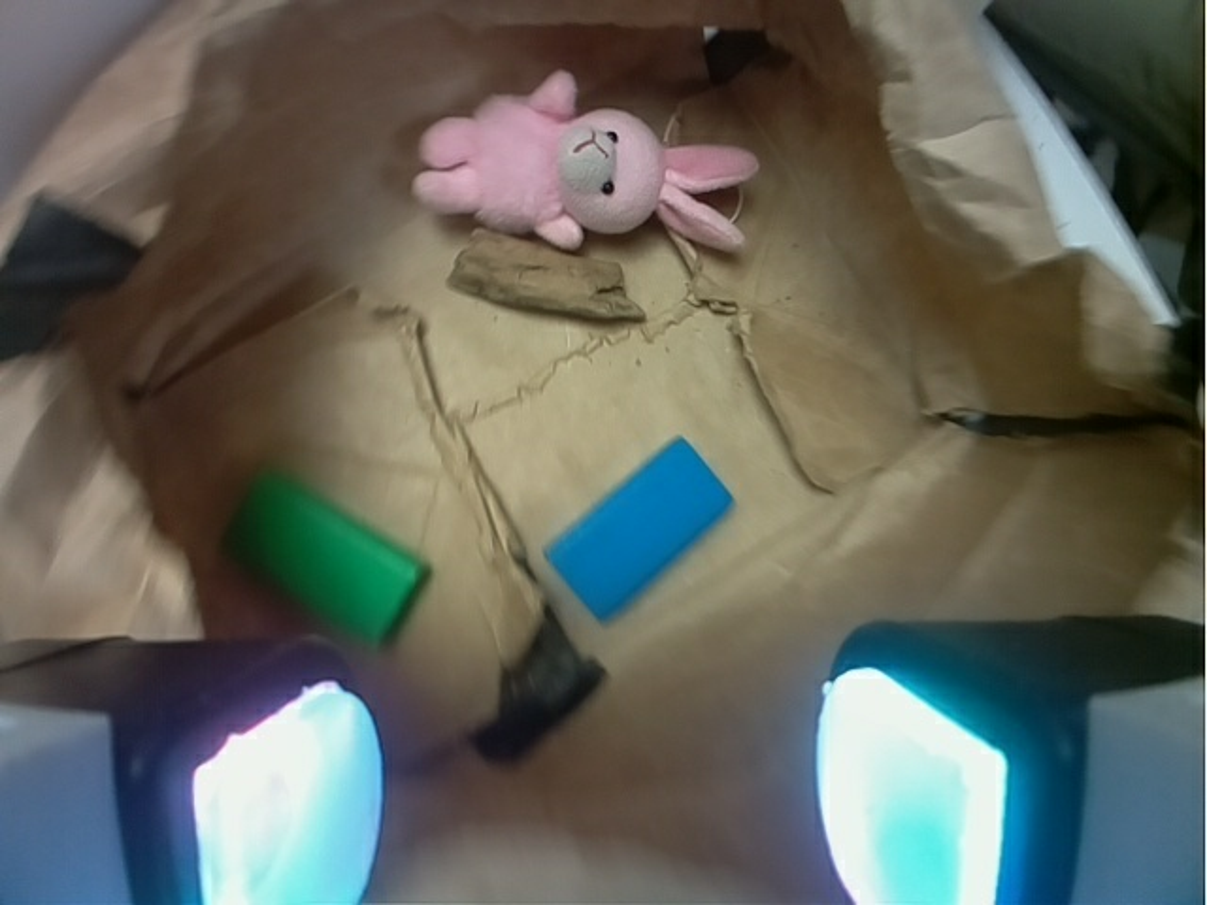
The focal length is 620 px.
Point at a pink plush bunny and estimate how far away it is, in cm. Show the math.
Position in the image: (530, 168)
Opposite edges: (565, 248), (603, 110)
Apparent size = sqrt((603 - 565)^2 + (248 - 110)^2) = 143 px
Actual size ≈ 4.4 cm
Depth = focal length * actual size / apparent size = 620 * 4.4 / 143 = 19.1 cm
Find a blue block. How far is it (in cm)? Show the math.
Position in the image: (647, 523)
Opposite edges: (571, 588), (710, 472)
Apparent size = sqrt((710 - 571)^2 + (588 - 472)^2) = 181 px
Actual size ≈ 6.2 cm
Depth = focal length * actual size / apparent size = 620 * 6.2 / 181 = 21.2 cm
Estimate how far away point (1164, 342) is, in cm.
11.1
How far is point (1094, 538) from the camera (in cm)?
13.4
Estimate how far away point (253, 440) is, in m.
0.212
